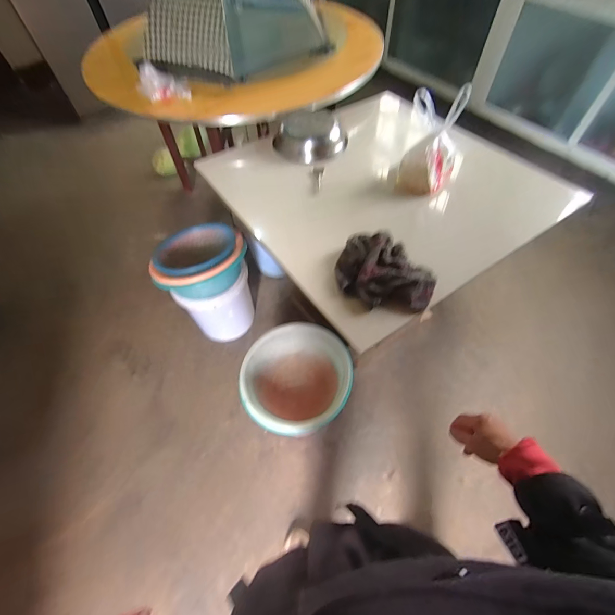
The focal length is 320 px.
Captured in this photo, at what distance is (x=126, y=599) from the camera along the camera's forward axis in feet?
3.200

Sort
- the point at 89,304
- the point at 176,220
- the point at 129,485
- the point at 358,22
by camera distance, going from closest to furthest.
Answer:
the point at 129,485, the point at 358,22, the point at 89,304, the point at 176,220

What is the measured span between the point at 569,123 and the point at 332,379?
1982 mm

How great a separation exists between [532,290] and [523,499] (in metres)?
1.475

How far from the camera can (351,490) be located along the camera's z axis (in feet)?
3.653

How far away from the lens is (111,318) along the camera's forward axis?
1.502m

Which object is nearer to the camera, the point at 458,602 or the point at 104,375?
the point at 458,602

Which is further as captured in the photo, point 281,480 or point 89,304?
point 89,304

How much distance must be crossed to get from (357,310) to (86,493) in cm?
121.1

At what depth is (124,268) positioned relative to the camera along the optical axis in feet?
5.543

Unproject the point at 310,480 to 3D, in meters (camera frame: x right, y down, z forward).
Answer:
(0.011, 0.601, 1.124)

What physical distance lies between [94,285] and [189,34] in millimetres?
1201

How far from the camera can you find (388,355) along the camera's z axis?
1.352m

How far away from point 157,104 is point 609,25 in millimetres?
1969

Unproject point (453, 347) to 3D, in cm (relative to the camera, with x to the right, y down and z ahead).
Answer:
(62.3, 17.1, 137.9)

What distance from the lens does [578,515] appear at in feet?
1.103

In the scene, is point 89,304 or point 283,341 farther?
point 89,304

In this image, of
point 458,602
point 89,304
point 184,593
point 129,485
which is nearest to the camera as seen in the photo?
point 458,602

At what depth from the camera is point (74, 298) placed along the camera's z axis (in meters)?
1.601

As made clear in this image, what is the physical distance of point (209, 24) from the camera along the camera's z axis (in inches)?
40.23

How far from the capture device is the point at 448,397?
1302 mm

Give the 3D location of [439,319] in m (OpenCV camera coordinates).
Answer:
(0.579, 0.055, 1.416)

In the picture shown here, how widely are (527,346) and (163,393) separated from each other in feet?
5.026
